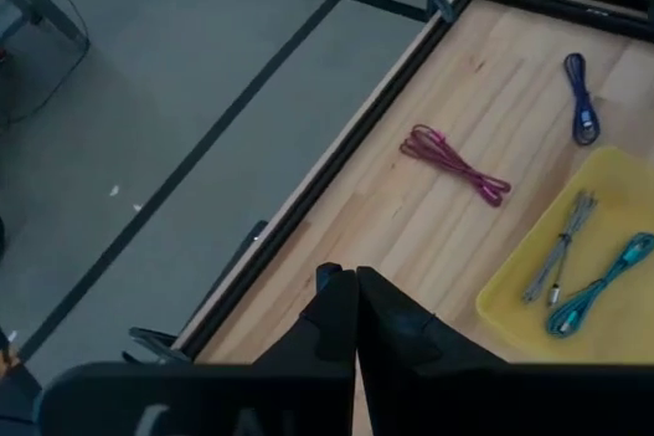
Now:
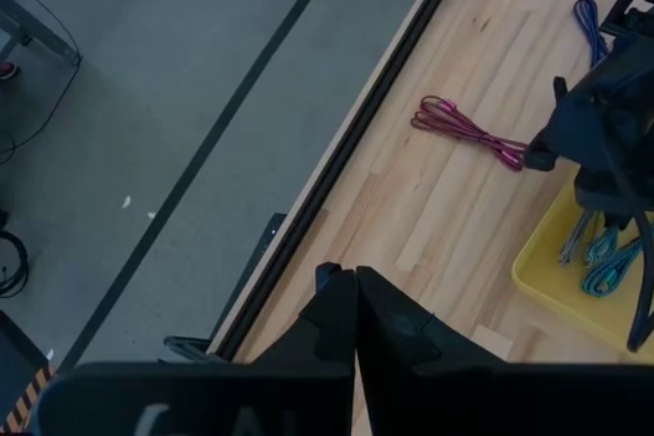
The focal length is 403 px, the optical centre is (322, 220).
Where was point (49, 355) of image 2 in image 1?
[10, 337]
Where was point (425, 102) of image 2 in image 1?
[415, 130]
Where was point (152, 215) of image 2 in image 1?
[137, 207]
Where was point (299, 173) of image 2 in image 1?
[290, 184]
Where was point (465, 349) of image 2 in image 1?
on the gripper
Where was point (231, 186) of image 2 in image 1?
[221, 189]
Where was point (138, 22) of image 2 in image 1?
[151, 17]
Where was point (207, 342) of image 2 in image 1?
[172, 337]
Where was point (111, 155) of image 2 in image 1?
[105, 143]
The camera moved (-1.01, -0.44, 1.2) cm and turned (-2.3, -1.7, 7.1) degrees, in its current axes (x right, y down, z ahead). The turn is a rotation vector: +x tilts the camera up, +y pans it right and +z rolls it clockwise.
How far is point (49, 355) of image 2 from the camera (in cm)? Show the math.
Same point in image 1: (10, 337)
Lens distortion: small
Corrected for the turn = (10, 337) rotated by (2.3, 1.7, -7.1) degrees = (47, 353)
Disparity in x = 47 − 49 = -2 px, too small to triangulate
Estimated depth ≈ 167.0 cm
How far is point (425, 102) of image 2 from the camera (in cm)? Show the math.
Same point in image 1: (415, 130)
Lens distortion: small
Corrected for the turn = (415, 130) rotated by (2.3, 1.7, -7.1) degrees = (416, 100)
Disparity in x = 416 − 425 = -9 px, too small to triangulate
Estimated depth ≈ 58.0 cm
